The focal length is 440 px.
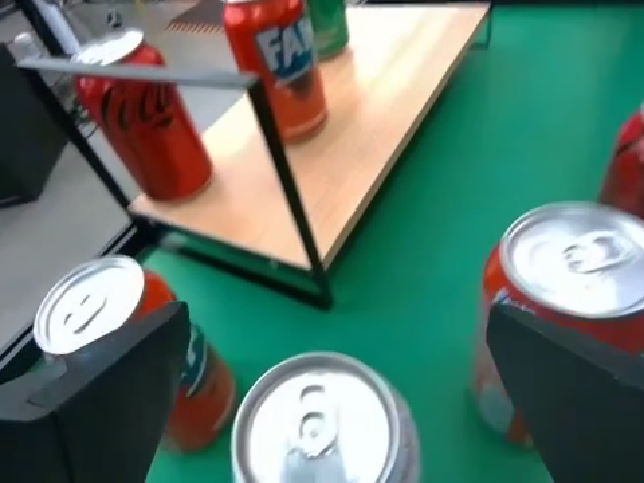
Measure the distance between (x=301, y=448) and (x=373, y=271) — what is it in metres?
0.21

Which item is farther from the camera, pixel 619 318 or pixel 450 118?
pixel 450 118

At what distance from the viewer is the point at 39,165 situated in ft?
7.16

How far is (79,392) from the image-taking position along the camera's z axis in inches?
2.38

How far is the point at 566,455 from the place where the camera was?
8.2cm

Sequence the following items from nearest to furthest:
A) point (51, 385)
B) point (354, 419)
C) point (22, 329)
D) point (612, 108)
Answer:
point (51, 385) → point (354, 419) → point (22, 329) → point (612, 108)

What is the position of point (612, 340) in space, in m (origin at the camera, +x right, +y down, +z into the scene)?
(0.096, 0.033, 0.148)

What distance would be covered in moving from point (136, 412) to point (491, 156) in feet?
1.25

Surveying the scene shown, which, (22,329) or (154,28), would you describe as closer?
(22,329)

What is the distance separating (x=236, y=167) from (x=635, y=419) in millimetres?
346

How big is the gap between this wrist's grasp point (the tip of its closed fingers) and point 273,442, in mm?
57

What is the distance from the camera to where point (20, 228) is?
75.76 inches

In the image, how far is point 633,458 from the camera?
0.224ft

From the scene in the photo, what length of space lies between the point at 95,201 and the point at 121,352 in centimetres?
214.7

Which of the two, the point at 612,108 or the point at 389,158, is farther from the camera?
the point at 612,108

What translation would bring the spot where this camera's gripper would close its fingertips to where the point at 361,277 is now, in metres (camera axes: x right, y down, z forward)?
(0.025, 0.007, 0.219)

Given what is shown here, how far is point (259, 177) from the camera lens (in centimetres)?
36.2

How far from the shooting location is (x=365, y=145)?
1.190 feet

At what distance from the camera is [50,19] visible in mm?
2799

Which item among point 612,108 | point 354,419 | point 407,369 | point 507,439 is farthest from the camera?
point 612,108

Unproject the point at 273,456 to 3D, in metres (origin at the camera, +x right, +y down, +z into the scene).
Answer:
(-0.016, 0.068, 0.136)

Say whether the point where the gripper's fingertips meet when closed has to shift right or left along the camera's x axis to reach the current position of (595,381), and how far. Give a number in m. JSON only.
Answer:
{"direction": "right", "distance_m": 0.042}

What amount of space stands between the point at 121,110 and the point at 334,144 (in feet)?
0.55

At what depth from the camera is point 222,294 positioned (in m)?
0.34

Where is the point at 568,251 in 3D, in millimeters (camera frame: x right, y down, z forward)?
(91, 4, 164)

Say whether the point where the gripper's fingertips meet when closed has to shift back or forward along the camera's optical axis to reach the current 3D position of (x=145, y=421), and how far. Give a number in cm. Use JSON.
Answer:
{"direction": "back", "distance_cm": 2.9}

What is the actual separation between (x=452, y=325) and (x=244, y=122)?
27.2 cm
